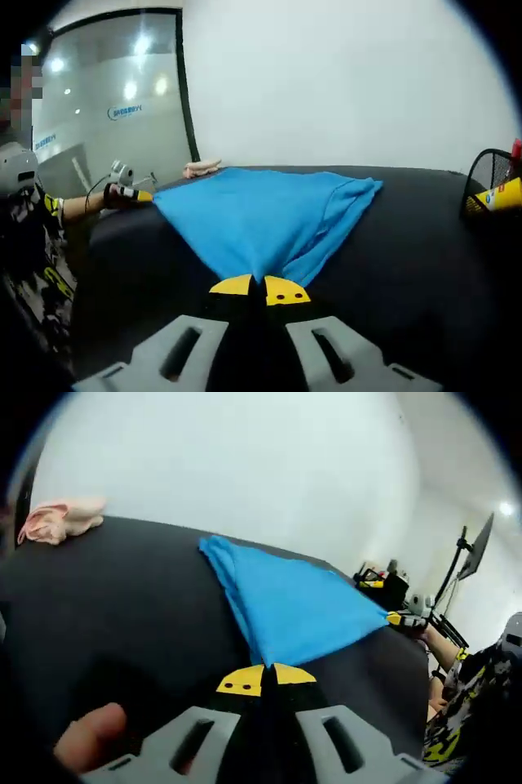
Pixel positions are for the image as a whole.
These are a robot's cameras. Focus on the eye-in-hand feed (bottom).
Q: Estimate depth: the spot at (271, 464). In cm, please. Just the number.
A: 46.2
Q: Find the depth of the spot at (220, 679). In cm, please. Just the number.
A: 11.3
Q: which is nearer, the spot at (299, 467) or the spot at (158, 543)
A: spot at (158, 543)
Q: Range to the spot at (346, 452), in cm? Just the number.
A: 55.5
